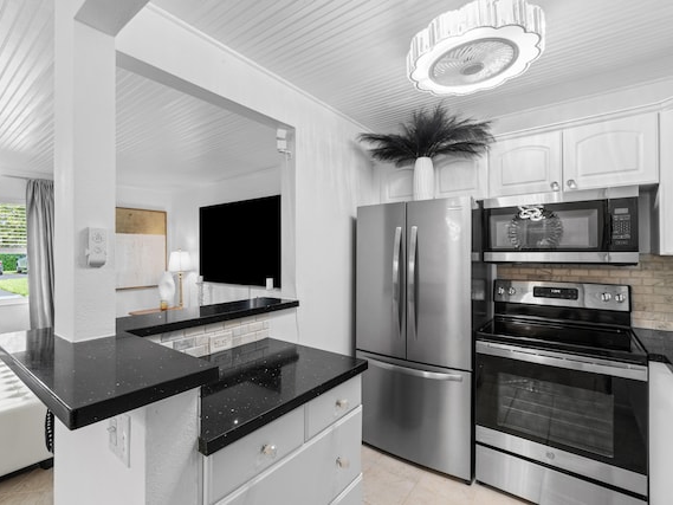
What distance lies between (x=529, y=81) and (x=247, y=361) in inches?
91.4

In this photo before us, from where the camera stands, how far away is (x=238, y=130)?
2.93 meters

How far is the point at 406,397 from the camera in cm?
231

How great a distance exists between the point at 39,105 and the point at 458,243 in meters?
3.06

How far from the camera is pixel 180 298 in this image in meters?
5.29

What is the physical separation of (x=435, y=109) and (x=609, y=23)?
105 cm

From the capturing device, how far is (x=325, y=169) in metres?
2.41

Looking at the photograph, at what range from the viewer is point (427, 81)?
5.20 feet

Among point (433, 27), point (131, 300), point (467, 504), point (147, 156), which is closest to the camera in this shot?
point (433, 27)

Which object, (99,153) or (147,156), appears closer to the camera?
(99,153)

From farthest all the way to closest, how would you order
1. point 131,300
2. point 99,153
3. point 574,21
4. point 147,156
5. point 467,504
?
point 131,300 > point 147,156 > point 467,504 > point 574,21 > point 99,153

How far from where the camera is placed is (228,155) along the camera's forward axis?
363 cm

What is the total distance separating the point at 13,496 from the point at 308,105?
307 centimetres

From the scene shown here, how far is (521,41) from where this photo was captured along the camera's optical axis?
1310 millimetres

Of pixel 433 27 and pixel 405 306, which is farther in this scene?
pixel 405 306

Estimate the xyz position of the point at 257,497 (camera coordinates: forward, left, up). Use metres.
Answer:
(1.06, 0.25, -0.76)

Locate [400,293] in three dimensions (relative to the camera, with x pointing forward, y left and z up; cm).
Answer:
(234, -44, -28)

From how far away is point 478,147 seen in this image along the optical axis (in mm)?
2413

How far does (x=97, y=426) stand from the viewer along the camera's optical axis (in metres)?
0.99

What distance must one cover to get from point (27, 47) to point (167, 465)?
214 centimetres

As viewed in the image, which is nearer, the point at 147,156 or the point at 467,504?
the point at 467,504

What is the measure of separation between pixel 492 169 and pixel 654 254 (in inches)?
41.9

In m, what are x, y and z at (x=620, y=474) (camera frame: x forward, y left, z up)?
(1.73, -1.42, -1.11)
